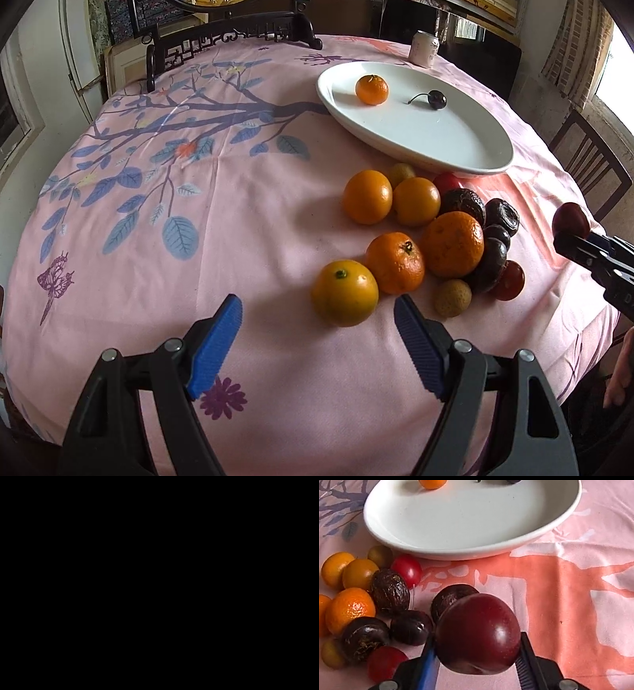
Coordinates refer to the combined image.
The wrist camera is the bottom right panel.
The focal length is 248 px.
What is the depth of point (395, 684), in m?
0.075
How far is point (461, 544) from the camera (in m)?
0.237
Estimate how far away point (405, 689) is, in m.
0.076
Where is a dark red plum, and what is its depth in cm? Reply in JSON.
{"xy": [479, 634], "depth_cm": 9.8}
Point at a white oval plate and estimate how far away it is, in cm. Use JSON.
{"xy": [411, 532], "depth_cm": 25.9}
